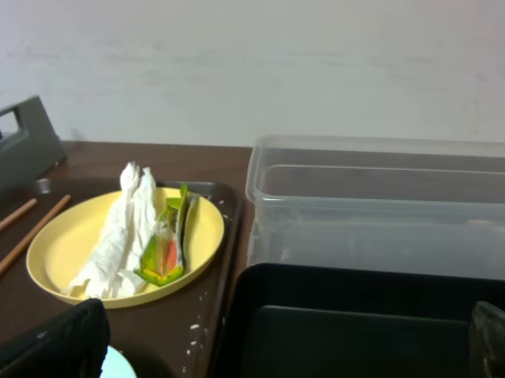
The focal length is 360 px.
Measuring x from the photo's centre, increasing to the left, is the yellow plate at 65,241's horizontal error negative or positive?
Positive
Splitting the photo into two halves along a vertical line through the gripper, is the chopstick at 8,261 found in the right or left part?
Left
If the camera wanted to lean toward the yellow plate at 65,241, which way would it lean, right or left?
Left
